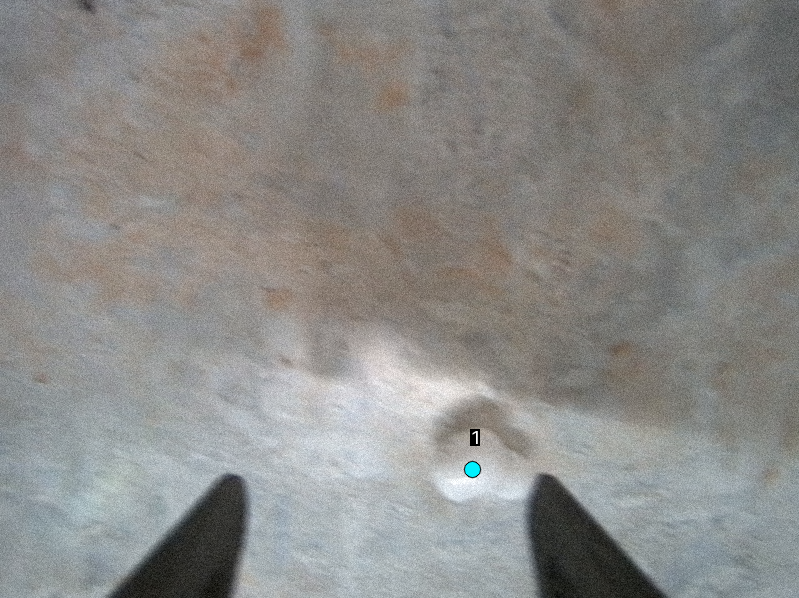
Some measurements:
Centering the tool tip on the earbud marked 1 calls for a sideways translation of 1.0 inches to the right.
